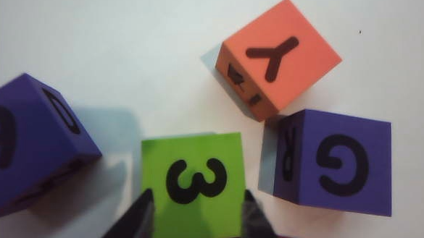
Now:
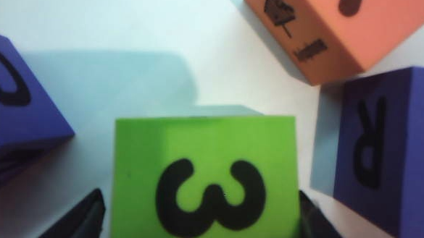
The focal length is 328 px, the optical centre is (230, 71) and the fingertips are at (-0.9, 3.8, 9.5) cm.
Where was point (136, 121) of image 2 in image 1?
[153, 141]
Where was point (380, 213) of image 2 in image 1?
[291, 193]
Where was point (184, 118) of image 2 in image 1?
[180, 137]
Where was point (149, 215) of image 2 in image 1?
[163, 192]
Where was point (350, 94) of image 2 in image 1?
[281, 128]
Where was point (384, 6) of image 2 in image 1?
[289, 77]
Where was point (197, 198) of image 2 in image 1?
[189, 181]
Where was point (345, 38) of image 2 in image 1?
[268, 93]
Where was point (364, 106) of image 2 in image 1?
[287, 134]
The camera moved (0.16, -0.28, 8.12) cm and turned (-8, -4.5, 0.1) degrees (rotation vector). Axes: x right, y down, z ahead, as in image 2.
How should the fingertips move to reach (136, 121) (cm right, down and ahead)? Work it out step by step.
Same point in image 1: (153, 141)
Lens distortion: small
Without the rotation = (153, 141) rotated by (8, 4.5, -0.1) degrees = (181, 94)
Shift in x = 181 - 136 = 45 px
Pixels from centre = 181 - 230 = -49 px
Depth = (focal length * move right - pixels from centre * move ahead) / shift = (328 * 0.16 - (-49) * 8.12) / 45 = (52.48 - (-397.88)) / 45 = 450.36 / 45 = 10.0 cm
Right of the camera = (x - centre x) * depth / focal length = (136 - 230) * 10.0 / 328 = -2.9 cm
Down from the camera = (y - centre y) * depth / focal length = (121 - 71) * 10.0 / 328 = 1.5 cm
Offset = (right, down, depth) - fingertips = (-2.9, 1.5, 10.0) - (-0.9, 3.8, 9.5) = (-2.0, -2.3, 0.5) cm
Between the fingers? no
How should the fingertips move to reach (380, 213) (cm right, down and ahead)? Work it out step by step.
Same point in image 1: (291, 193)
Lens distortion: small
Without the rotation = (291, 193) rotated by (8, 4.5, -0.1) degrees = (315, 145)
Shift in y = 145 - 213 = -68 px
Pixels from centre = 145 - 71 = 74 px
Depth = (focal length * move down - pixels from centre * move ahead) / shift = (328 * (-0.28) - 74 * 8.12) / (-68) = (-91.84 - 600.88) / (-68) = -692.72 / (-68) = 10.2 cm
Right of the camera = (x - centre x) * depth / focal length = (380 - 230) * 10.2 / 328 = 4.7 cm
Down from the camera = (y - centre y) * depth / focal length = (213 - 71) * 10.2 / 328 = 4.4 cm
Offset = (right, down, depth) - fingertips = (4.7, 4.4, 10.2) - (-0.9, 3.8, 9.5) = (5.6, 0.6, 0.7) cm
Between the fingers? no
